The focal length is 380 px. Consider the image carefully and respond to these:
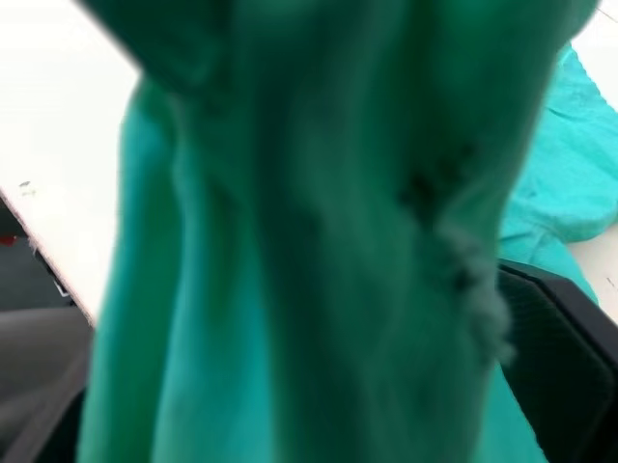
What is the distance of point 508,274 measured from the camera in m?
0.08

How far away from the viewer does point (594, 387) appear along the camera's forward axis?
0.198 feet

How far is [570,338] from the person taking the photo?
0.07 m

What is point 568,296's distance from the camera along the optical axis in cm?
6.8

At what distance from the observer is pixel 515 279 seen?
75mm

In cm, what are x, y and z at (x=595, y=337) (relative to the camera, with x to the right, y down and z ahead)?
(4.8, 1.7, 6.2)

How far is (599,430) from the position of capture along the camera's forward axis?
0.06 m

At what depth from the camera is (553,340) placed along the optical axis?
6.8 centimetres

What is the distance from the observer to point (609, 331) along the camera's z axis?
0.06 metres

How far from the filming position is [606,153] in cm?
19.1
